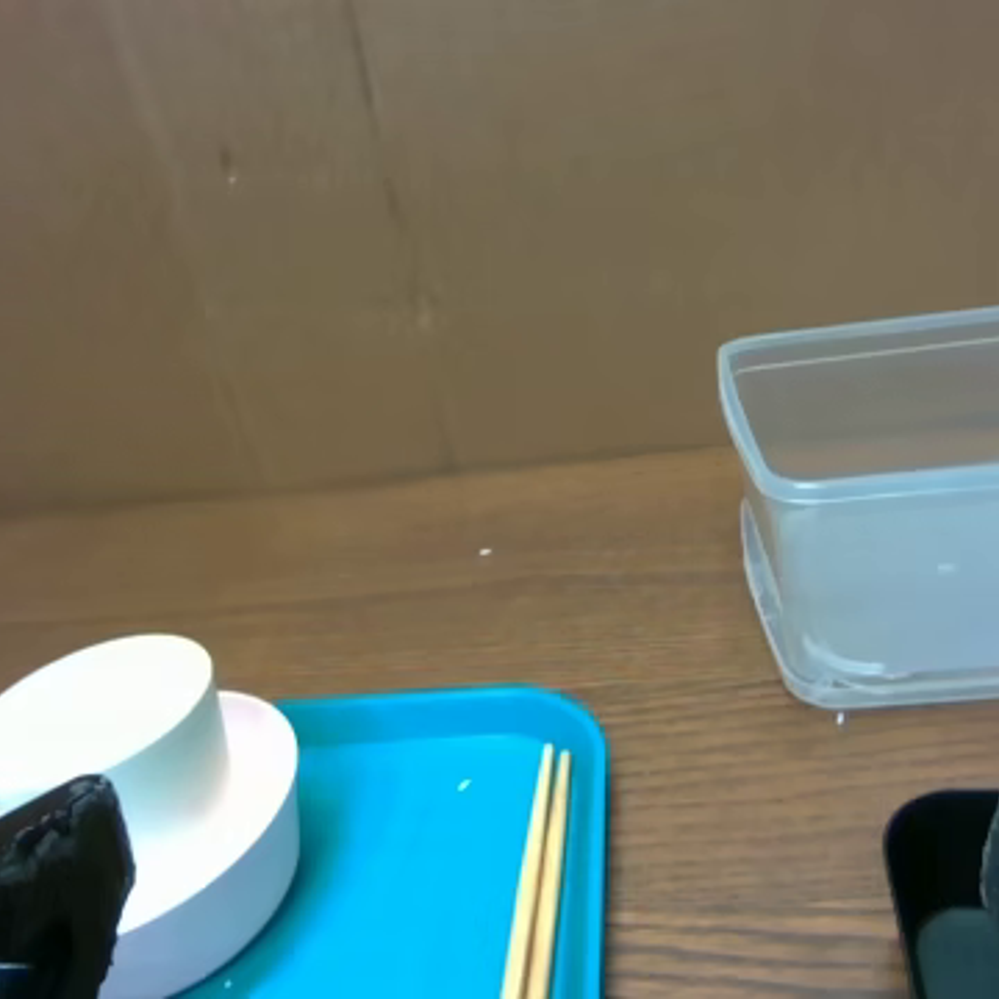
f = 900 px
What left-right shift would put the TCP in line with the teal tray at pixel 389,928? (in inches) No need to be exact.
2 to the left
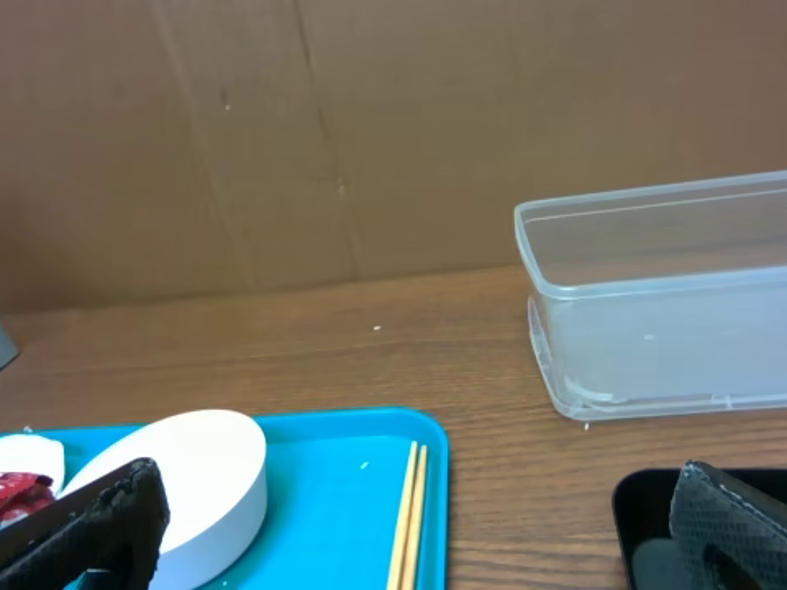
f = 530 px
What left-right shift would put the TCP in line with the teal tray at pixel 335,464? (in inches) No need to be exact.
2 to the left
